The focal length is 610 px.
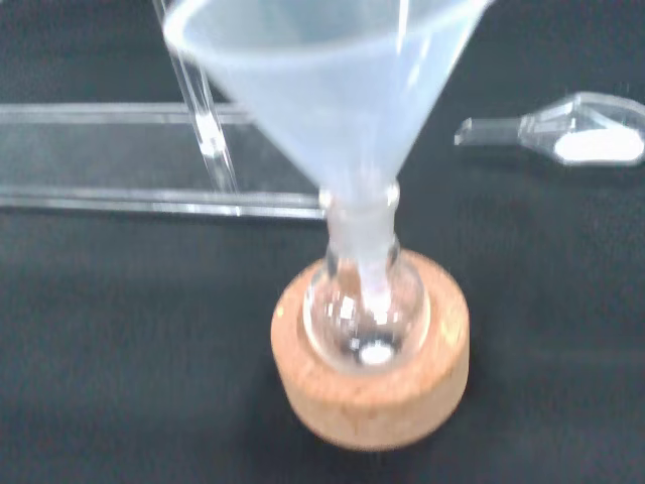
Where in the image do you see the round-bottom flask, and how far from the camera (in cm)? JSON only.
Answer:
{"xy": [369, 318], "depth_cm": 22.3}

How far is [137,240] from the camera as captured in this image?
34.1 centimetres

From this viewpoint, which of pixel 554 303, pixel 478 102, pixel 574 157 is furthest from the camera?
pixel 478 102

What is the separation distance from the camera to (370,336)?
0.736 feet

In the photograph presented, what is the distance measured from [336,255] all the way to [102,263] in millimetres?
168

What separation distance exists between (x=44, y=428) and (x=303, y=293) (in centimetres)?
12.3

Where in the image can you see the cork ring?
[373, 388]

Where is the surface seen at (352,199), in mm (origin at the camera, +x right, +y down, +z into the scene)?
(8, -14, 191)

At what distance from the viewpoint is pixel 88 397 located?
0.886ft

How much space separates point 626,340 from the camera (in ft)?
0.832

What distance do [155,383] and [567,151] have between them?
24.4cm

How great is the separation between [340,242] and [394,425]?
70 mm

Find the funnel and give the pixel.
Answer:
(334, 91)

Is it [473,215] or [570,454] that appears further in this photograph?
[473,215]

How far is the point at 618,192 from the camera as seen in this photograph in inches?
12.42

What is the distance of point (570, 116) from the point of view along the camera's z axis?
335mm

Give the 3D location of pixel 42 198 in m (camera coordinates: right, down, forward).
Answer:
(-0.174, -0.028, 0.382)

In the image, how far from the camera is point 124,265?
0.328 meters

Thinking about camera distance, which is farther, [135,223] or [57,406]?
[135,223]

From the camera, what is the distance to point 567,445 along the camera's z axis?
22.6 cm
